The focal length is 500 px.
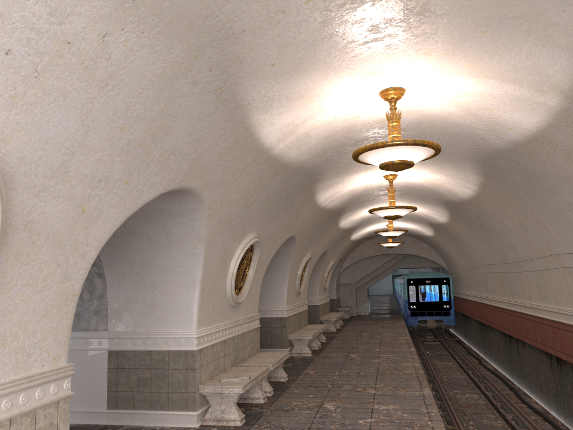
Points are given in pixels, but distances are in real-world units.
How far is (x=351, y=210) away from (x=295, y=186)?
5.67m

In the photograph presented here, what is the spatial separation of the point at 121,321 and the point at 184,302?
0.97m

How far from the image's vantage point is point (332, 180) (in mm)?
9546

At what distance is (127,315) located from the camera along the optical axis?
6.84 m

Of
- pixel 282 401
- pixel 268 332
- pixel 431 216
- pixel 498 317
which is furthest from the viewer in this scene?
pixel 431 216

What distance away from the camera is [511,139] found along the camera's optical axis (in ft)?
21.4

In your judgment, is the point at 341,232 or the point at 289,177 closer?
the point at 289,177

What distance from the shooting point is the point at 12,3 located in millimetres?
2416

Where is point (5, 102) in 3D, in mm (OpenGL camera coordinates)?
(-1552, 620, -2744)

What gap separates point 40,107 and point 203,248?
12.1ft

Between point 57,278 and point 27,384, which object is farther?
point 57,278

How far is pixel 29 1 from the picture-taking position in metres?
2.47

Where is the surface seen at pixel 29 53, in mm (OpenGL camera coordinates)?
(-1387, 871, -2676)

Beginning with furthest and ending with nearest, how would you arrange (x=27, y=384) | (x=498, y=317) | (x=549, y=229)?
(x=498, y=317) > (x=549, y=229) > (x=27, y=384)

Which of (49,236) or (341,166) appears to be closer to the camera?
(49,236)

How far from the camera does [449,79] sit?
5381 millimetres

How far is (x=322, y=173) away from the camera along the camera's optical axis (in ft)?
28.7

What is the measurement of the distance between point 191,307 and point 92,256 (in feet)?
8.89

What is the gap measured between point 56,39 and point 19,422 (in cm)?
256

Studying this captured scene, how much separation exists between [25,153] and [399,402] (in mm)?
6315

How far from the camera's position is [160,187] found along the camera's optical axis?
4.75 meters

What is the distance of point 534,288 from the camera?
34.2 feet

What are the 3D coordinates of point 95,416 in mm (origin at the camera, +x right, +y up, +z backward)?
(-2590, -2742, -6744)
